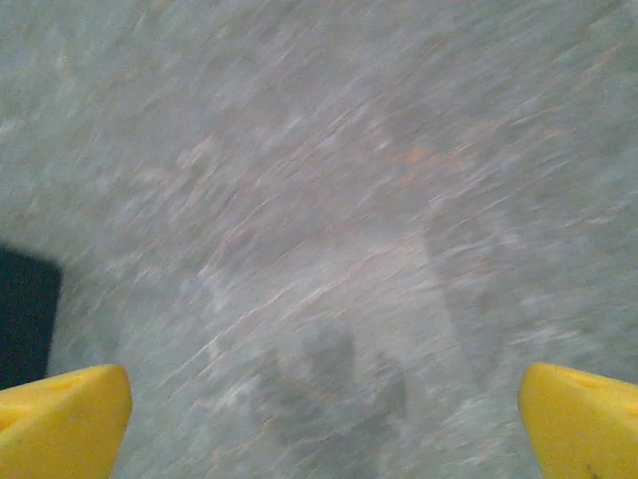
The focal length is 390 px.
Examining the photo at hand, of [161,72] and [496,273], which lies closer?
[496,273]

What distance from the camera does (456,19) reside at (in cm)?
29.3

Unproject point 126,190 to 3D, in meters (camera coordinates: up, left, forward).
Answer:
(0.031, 0.131, 0.258)

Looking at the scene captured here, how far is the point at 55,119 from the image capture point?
27.4cm

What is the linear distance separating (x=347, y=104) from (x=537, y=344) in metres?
0.196

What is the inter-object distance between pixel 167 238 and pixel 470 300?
0.192 m

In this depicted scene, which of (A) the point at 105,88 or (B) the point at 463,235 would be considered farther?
(A) the point at 105,88

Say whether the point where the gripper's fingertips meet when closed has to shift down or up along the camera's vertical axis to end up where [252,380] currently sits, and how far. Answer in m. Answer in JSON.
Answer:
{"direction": "down", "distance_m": 0.048}

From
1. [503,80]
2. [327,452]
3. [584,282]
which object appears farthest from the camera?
[503,80]

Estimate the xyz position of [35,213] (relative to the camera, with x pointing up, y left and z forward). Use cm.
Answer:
(1.5, 19.0, 25.4)

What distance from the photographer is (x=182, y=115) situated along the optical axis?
0.273 meters

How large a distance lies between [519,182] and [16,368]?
1.053 feet

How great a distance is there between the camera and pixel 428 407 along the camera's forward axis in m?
0.218

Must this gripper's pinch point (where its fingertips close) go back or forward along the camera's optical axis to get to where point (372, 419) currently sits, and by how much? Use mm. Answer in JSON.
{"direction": "forward", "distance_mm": 123}

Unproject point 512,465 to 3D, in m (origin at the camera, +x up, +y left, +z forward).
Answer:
(-0.124, -0.103, 0.209)

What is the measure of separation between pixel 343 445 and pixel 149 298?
0.143 m

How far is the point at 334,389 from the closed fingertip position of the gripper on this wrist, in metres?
0.138

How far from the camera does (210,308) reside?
0.235 meters

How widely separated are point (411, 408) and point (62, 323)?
0.213 meters

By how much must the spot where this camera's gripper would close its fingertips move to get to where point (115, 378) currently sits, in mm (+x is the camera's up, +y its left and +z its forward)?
(3, 48, -5)

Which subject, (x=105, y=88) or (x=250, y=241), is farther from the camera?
(x=105, y=88)

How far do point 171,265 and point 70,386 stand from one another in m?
0.170

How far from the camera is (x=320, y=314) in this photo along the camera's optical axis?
0.765ft

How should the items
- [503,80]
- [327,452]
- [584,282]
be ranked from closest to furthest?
1. [327,452]
2. [584,282]
3. [503,80]

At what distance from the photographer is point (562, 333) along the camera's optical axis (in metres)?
0.228

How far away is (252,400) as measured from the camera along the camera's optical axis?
220 mm

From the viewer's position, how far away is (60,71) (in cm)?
28.6
